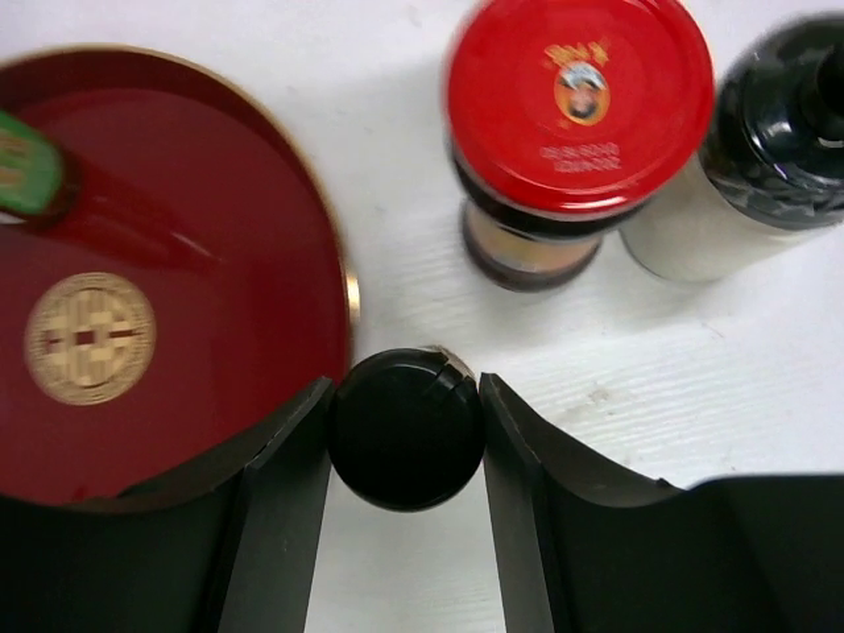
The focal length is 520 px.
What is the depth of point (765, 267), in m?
0.25
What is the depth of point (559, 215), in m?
0.13
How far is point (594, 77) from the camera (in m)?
0.13
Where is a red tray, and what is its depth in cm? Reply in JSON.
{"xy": [189, 297], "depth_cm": 27.1}
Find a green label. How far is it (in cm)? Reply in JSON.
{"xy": [30, 161], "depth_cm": 25.2}
